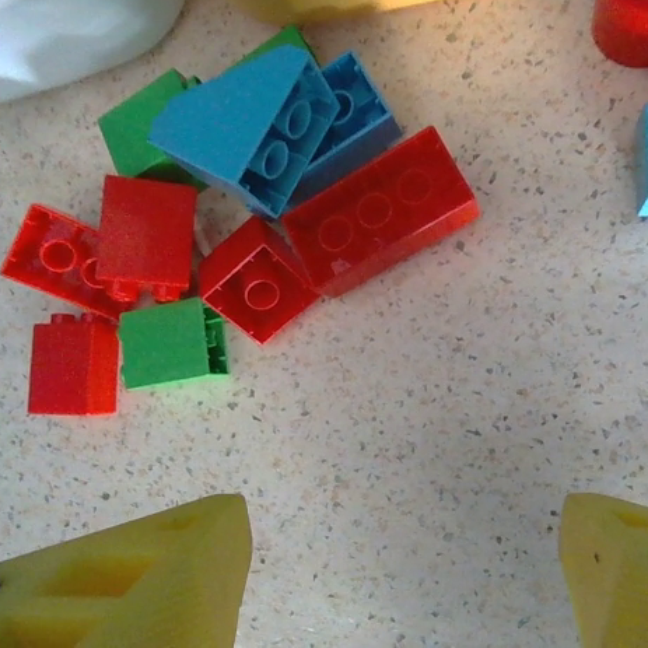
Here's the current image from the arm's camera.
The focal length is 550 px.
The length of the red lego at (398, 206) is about 6.3 cm.
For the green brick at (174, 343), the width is 4.0 cm.
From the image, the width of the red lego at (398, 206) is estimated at 3.5 cm.
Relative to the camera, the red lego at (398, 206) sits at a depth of 18.9 cm.
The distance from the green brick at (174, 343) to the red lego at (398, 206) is 10.2 cm.
